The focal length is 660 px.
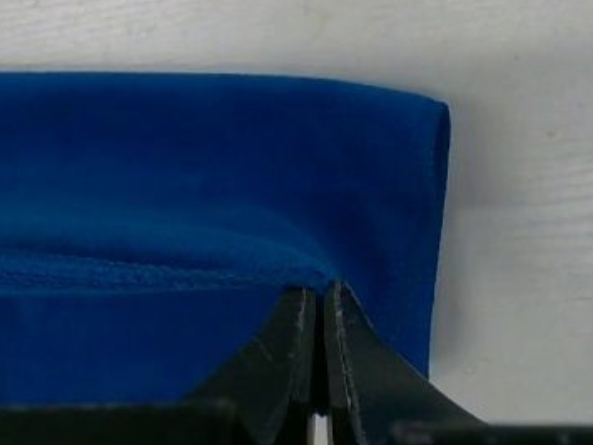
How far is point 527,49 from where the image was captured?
8.05 inches

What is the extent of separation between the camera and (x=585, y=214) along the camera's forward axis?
0.214 meters

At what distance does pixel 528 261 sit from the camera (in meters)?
0.224

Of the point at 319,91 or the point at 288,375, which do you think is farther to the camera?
the point at 319,91

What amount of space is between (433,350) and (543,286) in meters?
0.046

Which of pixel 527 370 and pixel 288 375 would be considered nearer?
pixel 288 375

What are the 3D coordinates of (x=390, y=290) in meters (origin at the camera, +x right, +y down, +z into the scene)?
(0.033, 0.024, 0.229)

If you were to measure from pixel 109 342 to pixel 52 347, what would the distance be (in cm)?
2.7

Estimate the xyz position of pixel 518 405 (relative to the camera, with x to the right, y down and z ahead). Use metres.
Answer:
(0.082, 0.068, 0.240)

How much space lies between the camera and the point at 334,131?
0.727 feet

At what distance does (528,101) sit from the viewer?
0.685 feet

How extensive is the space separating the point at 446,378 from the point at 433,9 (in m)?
0.132

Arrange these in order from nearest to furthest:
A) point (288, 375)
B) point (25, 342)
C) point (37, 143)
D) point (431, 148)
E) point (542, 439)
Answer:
point (542, 439) < point (288, 375) < point (431, 148) < point (37, 143) < point (25, 342)

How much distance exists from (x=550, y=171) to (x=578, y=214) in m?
0.018

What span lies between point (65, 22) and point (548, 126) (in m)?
0.175

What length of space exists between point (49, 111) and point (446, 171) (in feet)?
0.480

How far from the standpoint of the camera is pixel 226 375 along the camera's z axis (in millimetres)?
90

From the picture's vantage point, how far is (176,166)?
0.236m

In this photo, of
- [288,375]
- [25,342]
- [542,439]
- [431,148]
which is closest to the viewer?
[542,439]

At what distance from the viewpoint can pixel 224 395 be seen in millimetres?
83

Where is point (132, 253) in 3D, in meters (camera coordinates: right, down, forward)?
(-0.049, 0.009, 0.198)

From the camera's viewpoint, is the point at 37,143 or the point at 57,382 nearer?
the point at 37,143

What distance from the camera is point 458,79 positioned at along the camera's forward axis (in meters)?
0.213
